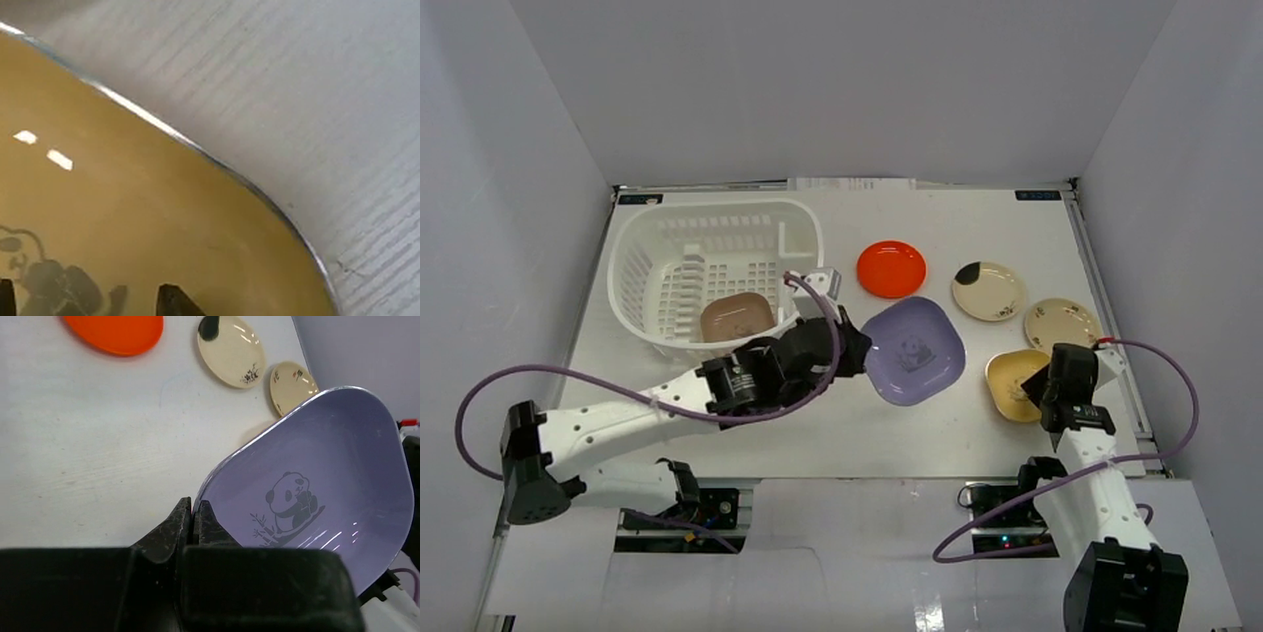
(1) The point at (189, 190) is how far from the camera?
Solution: about 15.4 centimeters
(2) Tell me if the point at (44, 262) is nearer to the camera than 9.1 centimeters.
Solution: no
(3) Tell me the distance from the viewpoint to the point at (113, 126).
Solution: about 15.5 centimeters
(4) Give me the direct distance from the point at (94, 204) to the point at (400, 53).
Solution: about 7.8 centimeters
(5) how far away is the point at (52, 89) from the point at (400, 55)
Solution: about 8.0 centimeters
